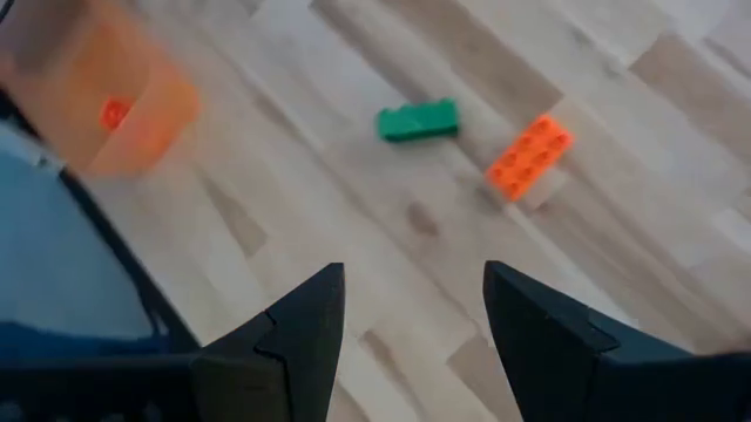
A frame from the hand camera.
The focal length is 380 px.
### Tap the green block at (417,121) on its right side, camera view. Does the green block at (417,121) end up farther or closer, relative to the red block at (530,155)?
farther

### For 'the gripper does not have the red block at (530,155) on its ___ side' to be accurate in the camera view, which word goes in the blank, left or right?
left

